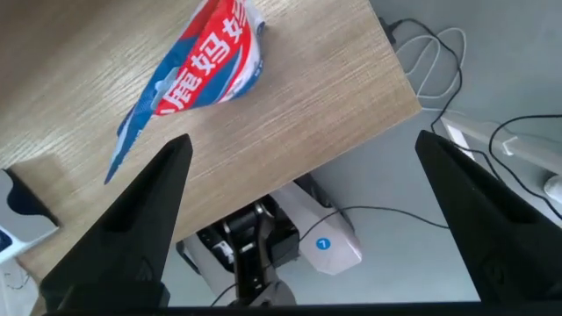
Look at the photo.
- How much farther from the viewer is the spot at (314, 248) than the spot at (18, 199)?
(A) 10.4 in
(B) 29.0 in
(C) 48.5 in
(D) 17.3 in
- (B) 29.0 in
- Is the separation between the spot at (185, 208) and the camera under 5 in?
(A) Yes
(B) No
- (B) No
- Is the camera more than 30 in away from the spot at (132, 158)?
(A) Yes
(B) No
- (B) No
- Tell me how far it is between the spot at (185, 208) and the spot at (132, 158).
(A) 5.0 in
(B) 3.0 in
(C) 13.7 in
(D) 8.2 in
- (B) 3.0 in
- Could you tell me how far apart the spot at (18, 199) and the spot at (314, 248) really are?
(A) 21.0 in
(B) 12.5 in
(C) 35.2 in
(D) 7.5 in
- (C) 35.2 in
